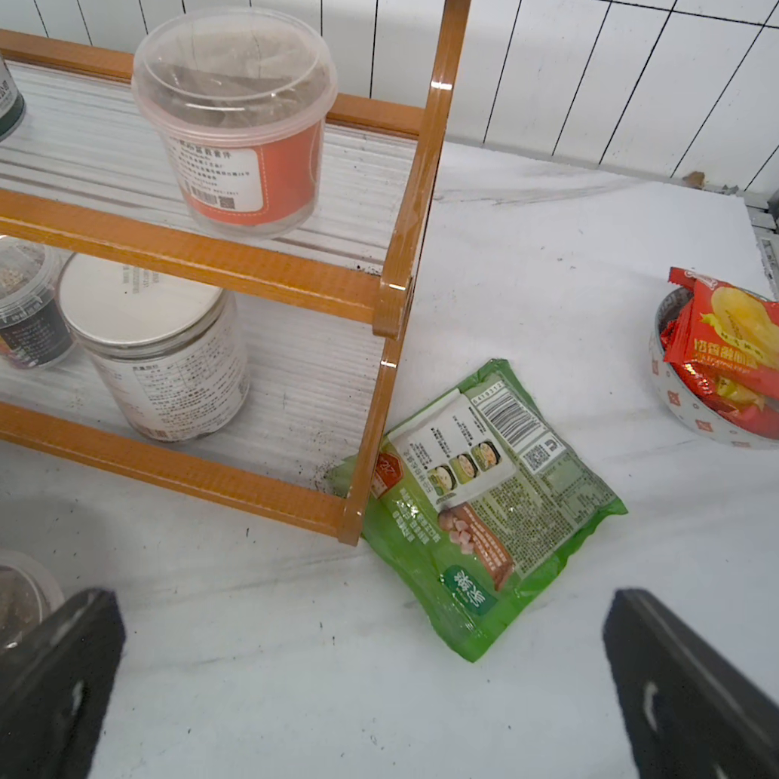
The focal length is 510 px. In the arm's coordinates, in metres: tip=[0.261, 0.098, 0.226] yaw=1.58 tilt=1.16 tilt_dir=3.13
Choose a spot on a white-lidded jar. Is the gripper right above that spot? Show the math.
White-lidded jar: pixel (154, 325)
Spot straight below the gripper: (346, 720)
Error right in the image ~ -0.100 m
Error up in the image ~ 0.136 m
Image right, in the arm's axes = (cos(yaw), sin(yaw)) = (cos(1.58), sin(1.58)) = (-0.009, 1.000)
Image up, in the arm's axes = (-sin(yaw), cos(yaw)) = (-1.000, -0.009)
Move = error right * image right + error up * image up = -0.100 * (-0.009, 1.000) + 0.136 * (-1.000, -0.009) = (-0.135, -0.101) m
New position = tip + move = (0.261, 0.098) + (-0.135, -0.101) = (0.126, -0.003) m
Length of the move = sqrt((-0.135)**2 + (-0.101)**2) = 0.169 m
Lined up (within 0.02 m)? 0.169 >= 0.02, so no
